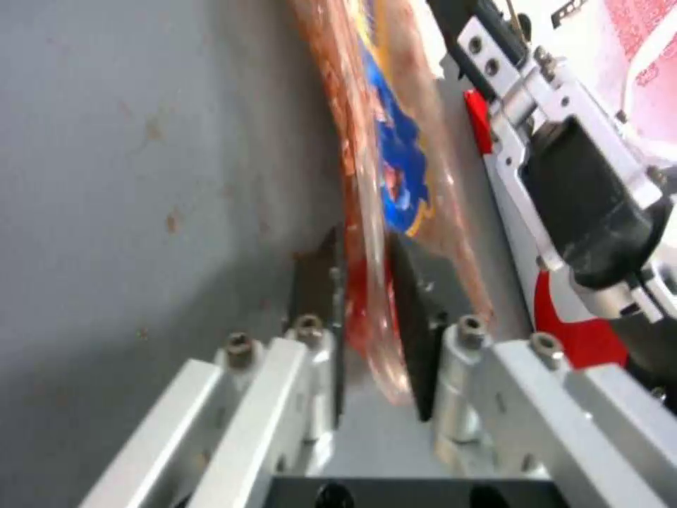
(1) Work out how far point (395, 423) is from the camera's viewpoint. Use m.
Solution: 0.142 meters
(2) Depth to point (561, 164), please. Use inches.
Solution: 5.1 inches
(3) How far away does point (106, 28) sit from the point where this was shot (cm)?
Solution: 9.5 centimeters
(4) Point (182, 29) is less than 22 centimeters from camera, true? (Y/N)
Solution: Y
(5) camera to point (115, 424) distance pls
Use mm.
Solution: 73 millimeters
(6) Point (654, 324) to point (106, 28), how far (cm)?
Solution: 19.9 centimeters
